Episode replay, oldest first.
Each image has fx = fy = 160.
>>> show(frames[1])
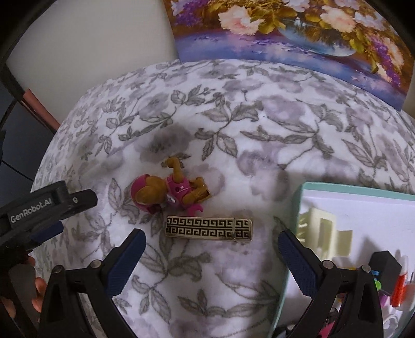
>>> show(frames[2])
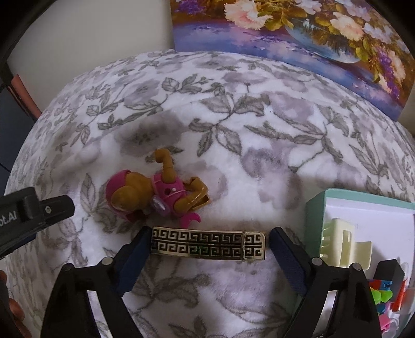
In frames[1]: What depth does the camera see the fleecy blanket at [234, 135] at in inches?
I'd say 7.3 inches.

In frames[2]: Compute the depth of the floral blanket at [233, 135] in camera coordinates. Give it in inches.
Roughly 5.9 inches from the viewpoint.

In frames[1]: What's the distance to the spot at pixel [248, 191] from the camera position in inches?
It's 6.2 inches away.

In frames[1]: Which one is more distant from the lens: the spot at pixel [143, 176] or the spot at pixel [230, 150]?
It would be the spot at pixel [230, 150].

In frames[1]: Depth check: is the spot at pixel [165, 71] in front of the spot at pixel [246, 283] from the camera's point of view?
no

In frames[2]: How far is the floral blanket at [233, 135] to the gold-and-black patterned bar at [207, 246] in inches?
approx 4.1 inches

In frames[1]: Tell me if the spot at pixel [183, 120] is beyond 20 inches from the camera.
no

